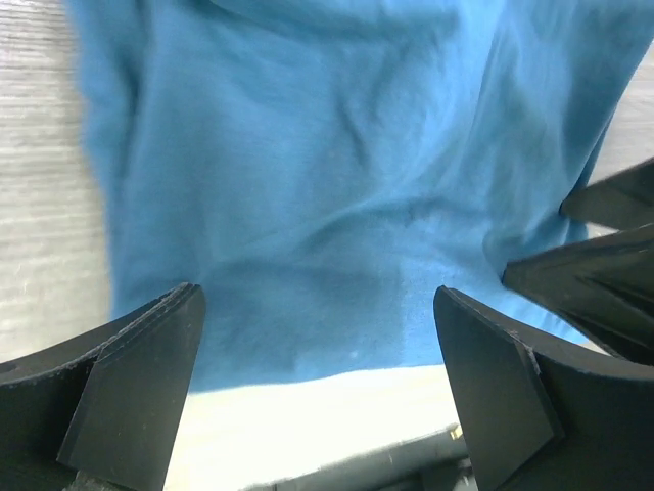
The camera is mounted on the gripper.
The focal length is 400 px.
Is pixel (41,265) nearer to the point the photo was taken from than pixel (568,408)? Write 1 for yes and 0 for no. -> 0
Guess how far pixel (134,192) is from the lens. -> 147 mm
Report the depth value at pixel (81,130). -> 154 mm
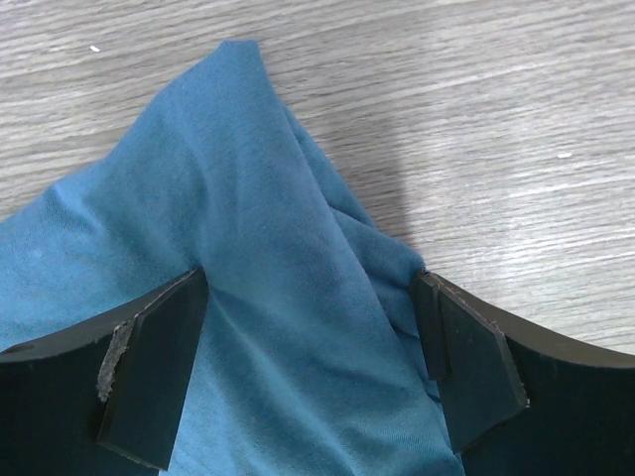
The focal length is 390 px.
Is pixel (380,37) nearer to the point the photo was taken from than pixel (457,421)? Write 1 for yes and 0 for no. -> 0
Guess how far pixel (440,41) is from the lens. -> 133 mm
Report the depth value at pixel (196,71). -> 130 mm
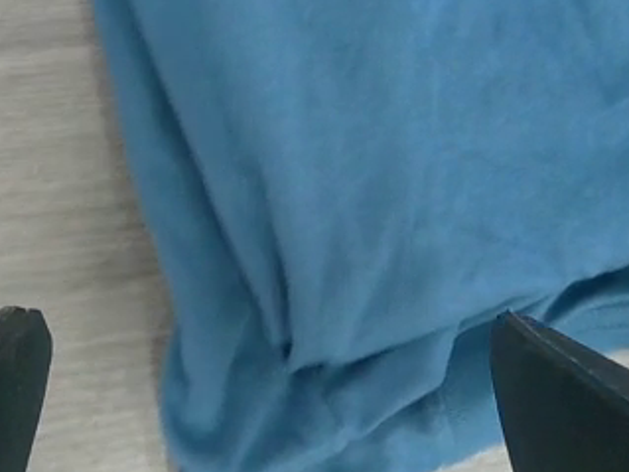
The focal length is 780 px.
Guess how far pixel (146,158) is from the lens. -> 192 mm
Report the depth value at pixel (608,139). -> 203 mm
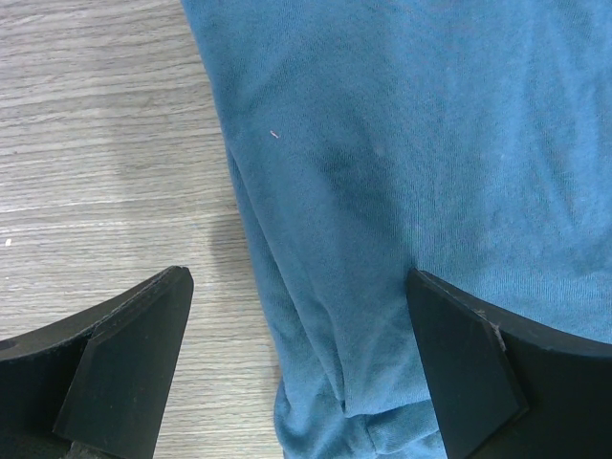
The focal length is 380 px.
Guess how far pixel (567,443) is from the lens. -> 65 mm
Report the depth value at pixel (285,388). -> 167 mm
